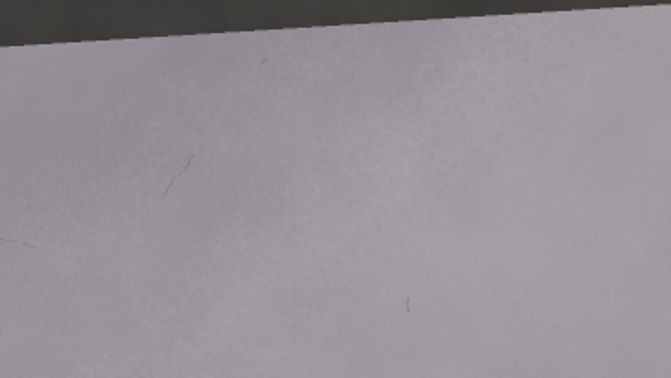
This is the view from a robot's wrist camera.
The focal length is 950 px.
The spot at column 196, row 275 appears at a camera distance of 21 centimeters.
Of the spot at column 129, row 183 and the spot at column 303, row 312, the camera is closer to the spot at column 303, row 312.
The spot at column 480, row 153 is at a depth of 21 centimeters.
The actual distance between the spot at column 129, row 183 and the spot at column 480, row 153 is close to 8 centimeters.
